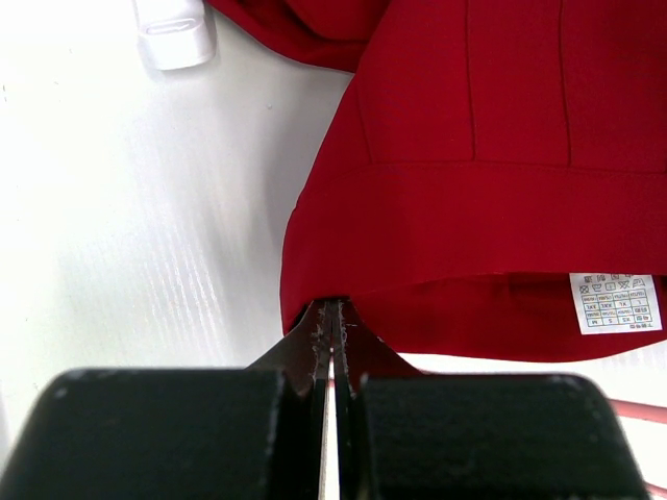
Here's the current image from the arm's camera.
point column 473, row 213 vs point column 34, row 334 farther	point column 34, row 334
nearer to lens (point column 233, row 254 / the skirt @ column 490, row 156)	the skirt @ column 490, row 156
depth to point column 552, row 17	157 millimetres
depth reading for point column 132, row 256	200 millimetres
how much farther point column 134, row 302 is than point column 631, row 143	44 millimetres
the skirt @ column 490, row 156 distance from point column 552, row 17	65 millimetres
